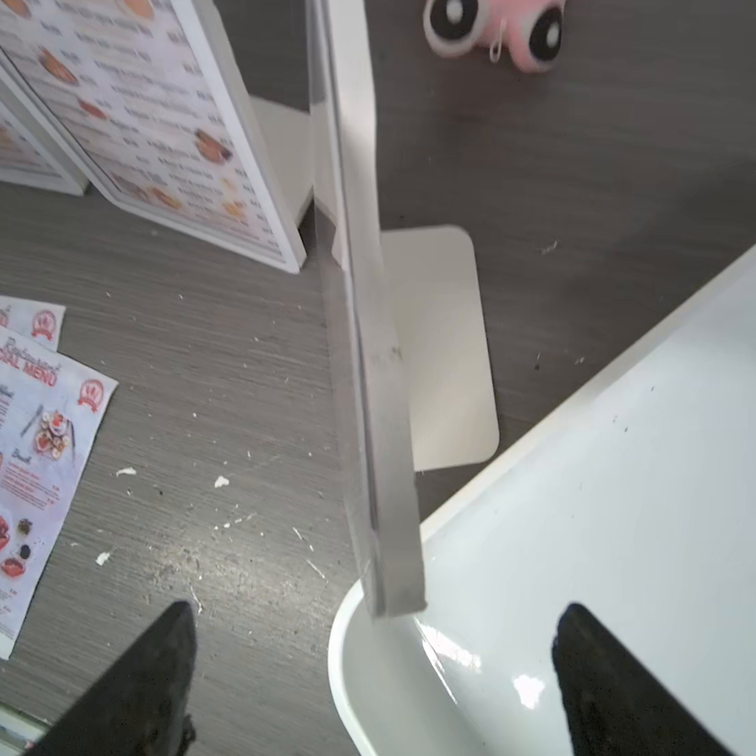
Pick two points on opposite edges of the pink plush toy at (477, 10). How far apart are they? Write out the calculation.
True size ≈ 8.6 cm
Edge pixels: (425, 10), (562, 10)
Size in pixels = 562 - 425 = 137 px
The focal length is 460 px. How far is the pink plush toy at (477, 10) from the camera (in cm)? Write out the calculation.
Distance = focal length * true size / size in pixels = 460 * 8.6 / 137 = 28.9 cm
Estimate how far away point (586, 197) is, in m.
0.299
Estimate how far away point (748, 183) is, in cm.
28.4
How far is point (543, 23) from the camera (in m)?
0.279
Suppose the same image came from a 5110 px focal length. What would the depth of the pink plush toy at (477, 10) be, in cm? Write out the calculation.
Distance = focal length * true size / size in pixels = 5110 * 8.6 / 137 = 320.8 cm
